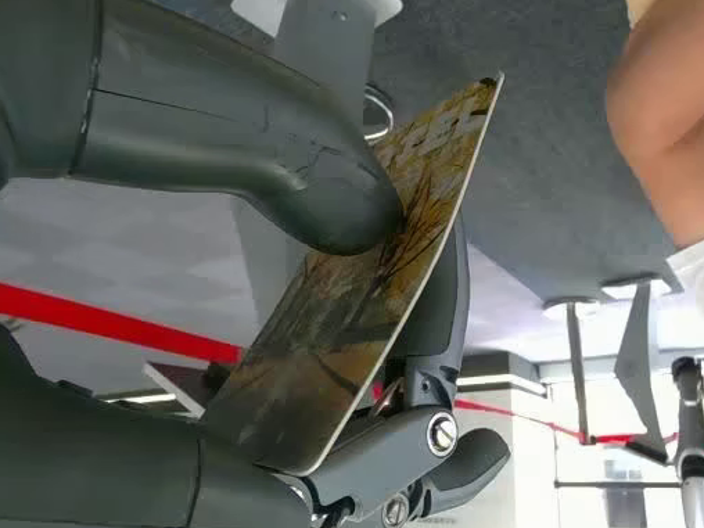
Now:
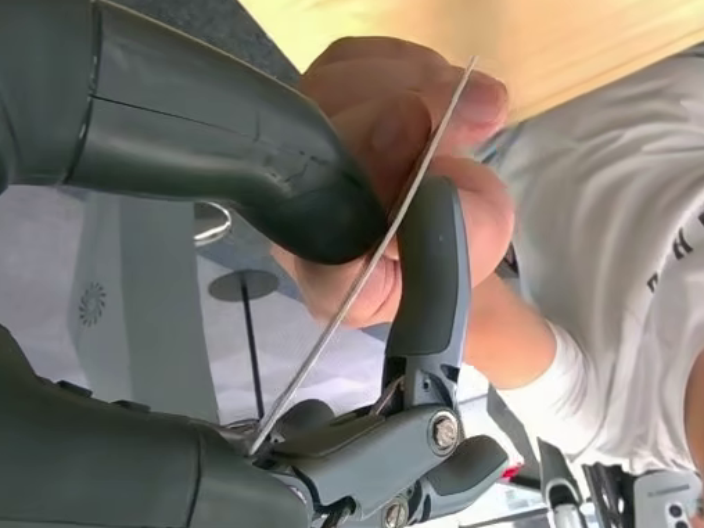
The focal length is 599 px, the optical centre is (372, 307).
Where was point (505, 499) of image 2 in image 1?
[603, 468]
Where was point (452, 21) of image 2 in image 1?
out of view
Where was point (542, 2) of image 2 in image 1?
out of view
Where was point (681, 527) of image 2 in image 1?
out of view
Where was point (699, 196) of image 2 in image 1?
out of view
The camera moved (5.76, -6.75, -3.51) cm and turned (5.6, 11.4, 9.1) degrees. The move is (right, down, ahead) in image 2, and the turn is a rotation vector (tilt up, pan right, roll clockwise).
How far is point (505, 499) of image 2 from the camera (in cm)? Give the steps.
Match in image 1: (603, 468)
Lens distortion: small
Corrected for the turn = (603, 468) rotated by (-5.6, -11.4, -9.1) degrees = (505, 492)
Parallax in y = 492 - 499 = -7 px, too small to triangulate
Depth ~ 465.7 cm
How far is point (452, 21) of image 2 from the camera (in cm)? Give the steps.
Match in image 1: out of view, so can't triangulate
Depth ~ 41.7 cm
